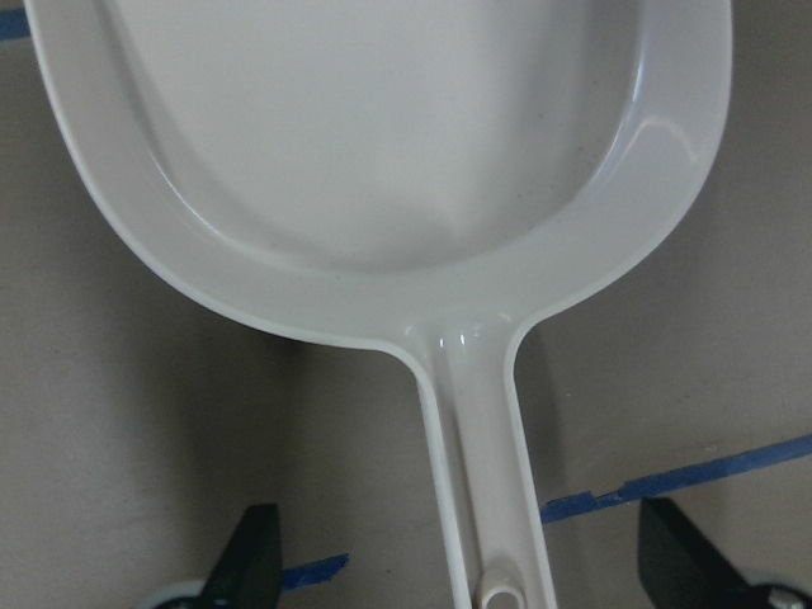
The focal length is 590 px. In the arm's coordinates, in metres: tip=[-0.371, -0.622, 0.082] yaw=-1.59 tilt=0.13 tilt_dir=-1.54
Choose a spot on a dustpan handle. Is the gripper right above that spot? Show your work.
Dustpan handle: at (489, 508)
Spot straight below the gripper: (443, 490)
Error right in the image ≈ 0.014 m
Error up in the image ≈ -0.007 m
Image right, in the arm's axes = (cos(yaw), sin(yaw)) = (cos(-1.59), sin(-1.59)) = (-0.019, -1.000)
Image up, in the arm's axes = (-sin(yaw), cos(yaw)) = (1.000, -0.019)
Move = error right × image right + error up × image up = 0.014 × (-0.019, -1.000) + (-0.007) × (1.000, -0.019) = (-0.007, -0.014) m
Goal = tip + move = (-0.371, -0.622) + (-0.007, -0.014) = (-0.378, -0.636) m
Distance to move = √((-0.007)² + (-0.014)²) = 0.016 m
Lined up (within 0.02 m)? 0.016 < 0.02, so yes
